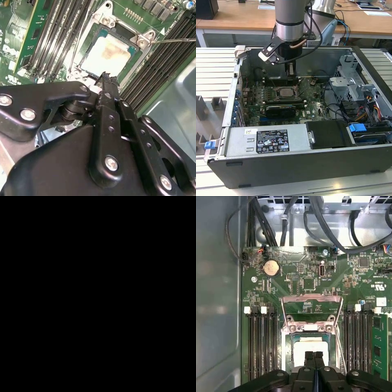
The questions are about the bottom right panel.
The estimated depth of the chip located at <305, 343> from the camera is 20.2 cm.
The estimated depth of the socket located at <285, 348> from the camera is 20.9 cm.
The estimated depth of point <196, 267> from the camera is 12.9 cm.
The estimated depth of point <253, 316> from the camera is 21.0 cm.
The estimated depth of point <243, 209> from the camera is 22.1 cm.
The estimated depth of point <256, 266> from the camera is 21.9 cm.
